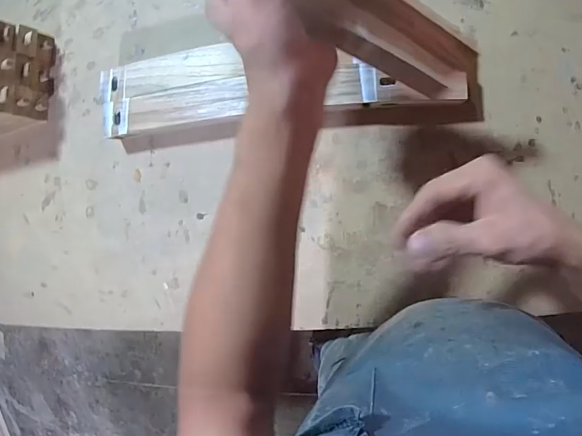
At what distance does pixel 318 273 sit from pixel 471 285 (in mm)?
191

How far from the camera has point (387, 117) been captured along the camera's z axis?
0.50 m

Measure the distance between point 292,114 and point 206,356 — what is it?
7.03 inches

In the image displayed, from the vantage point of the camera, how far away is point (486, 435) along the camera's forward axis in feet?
0.74

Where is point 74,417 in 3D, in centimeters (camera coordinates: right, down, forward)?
(-105.8, 85.6, 168.9)

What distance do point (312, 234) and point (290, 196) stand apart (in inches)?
9.14

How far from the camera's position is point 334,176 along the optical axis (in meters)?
0.52

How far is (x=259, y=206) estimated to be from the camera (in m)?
0.29

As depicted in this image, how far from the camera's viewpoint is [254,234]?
0.971 ft

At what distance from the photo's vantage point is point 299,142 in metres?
0.29

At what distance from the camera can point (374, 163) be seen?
20.09 inches

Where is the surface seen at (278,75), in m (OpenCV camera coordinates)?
(-0.011, -0.089, 0.266)

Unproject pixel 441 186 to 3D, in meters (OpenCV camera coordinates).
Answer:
(0.108, -0.024, 0.304)

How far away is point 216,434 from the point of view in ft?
0.95

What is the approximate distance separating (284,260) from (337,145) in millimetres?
230

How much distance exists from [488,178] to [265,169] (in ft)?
0.51

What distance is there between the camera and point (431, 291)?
1.678 feet
